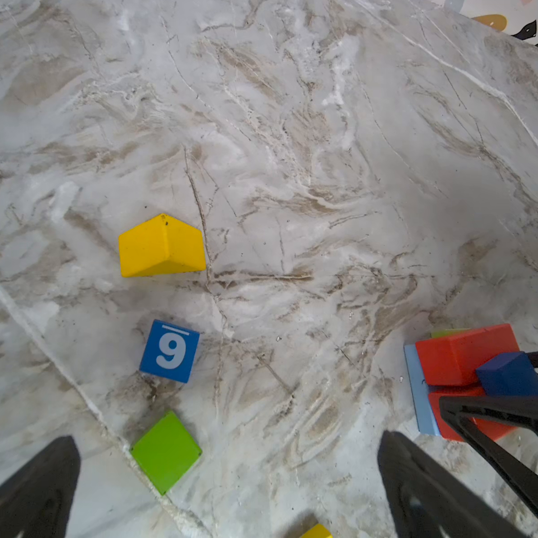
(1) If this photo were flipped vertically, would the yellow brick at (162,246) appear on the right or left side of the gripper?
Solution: left
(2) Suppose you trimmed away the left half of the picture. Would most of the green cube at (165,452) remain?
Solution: no
